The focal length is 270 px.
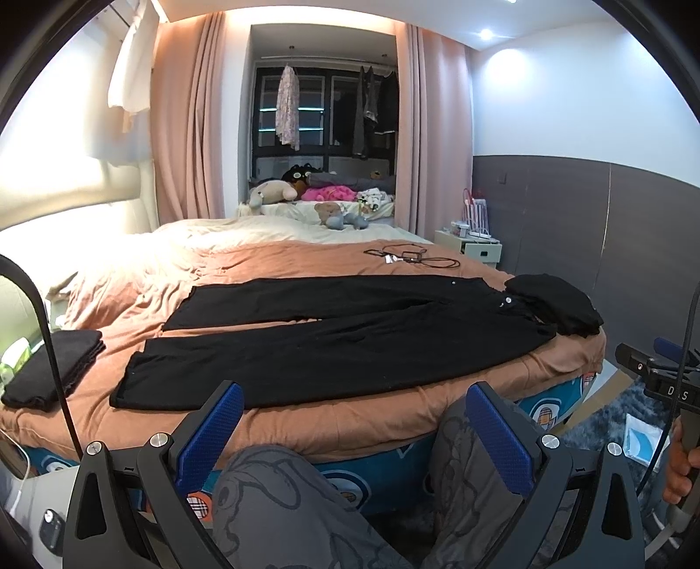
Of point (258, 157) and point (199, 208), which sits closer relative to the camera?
point (199, 208)

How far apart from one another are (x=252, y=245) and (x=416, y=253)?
72.4 cm

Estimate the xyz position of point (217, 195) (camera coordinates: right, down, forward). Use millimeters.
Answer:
(-907, -711, 1537)

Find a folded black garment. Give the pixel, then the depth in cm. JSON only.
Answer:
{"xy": [551, 307], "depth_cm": 55.9}

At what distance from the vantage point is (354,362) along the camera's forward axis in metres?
0.43

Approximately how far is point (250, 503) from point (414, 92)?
7.353 ft

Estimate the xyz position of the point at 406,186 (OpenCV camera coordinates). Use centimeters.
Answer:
(38.5, -84.1, 181.2)

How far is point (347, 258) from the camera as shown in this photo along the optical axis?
40.85 inches

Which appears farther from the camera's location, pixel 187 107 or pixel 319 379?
pixel 187 107

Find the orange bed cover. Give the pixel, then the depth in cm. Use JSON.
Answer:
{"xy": [306, 258], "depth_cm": 101.0}

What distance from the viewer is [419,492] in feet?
1.46

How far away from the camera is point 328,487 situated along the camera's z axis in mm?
261

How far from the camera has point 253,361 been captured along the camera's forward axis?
0.43 metres

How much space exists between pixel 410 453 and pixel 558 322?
0.49 m

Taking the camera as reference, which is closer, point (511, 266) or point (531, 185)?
point (531, 185)

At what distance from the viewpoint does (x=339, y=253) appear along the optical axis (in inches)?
42.84

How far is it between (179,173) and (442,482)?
6.478 ft

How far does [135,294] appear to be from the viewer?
602mm

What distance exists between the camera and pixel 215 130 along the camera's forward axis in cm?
133.0
